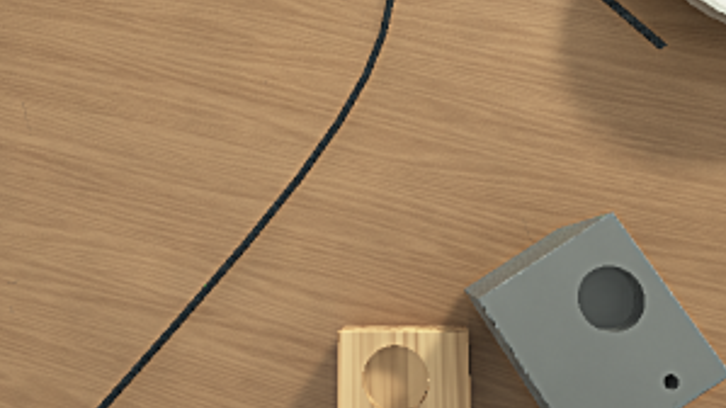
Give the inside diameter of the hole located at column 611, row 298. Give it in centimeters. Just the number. 2.1
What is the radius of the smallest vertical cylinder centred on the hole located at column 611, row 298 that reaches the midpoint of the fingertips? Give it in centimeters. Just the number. 8.8
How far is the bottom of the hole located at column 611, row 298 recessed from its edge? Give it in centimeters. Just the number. 0.9
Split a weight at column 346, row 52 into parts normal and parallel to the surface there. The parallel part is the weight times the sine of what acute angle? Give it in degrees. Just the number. 0
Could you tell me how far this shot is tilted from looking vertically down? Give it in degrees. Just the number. 10
